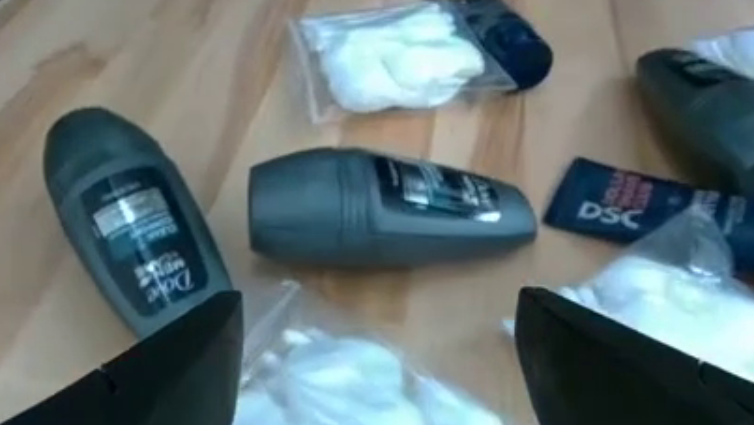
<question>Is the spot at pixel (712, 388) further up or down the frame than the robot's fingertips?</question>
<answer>down</answer>
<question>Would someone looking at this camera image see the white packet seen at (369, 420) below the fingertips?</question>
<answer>yes</answer>
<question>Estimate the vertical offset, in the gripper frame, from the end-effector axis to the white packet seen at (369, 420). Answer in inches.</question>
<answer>down by 2.6 in</answer>
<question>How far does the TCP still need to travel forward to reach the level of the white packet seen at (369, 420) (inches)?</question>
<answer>2.2 in</answer>
